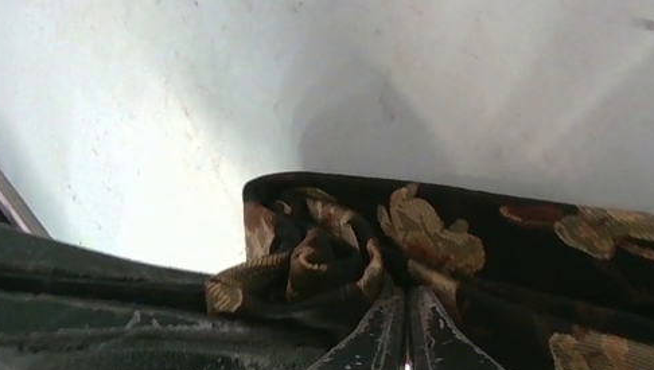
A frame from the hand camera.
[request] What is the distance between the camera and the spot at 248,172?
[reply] 18.8 centimeters.
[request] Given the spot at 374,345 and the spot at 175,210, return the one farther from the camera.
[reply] The spot at 175,210.
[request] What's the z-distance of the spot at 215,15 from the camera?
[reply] 17.4 centimeters.
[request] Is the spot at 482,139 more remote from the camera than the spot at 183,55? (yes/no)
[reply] No.
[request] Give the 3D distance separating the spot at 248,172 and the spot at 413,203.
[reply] 6.6 centimeters.
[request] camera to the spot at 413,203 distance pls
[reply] 14.0 centimeters.
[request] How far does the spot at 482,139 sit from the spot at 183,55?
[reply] 10.5 centimeters.
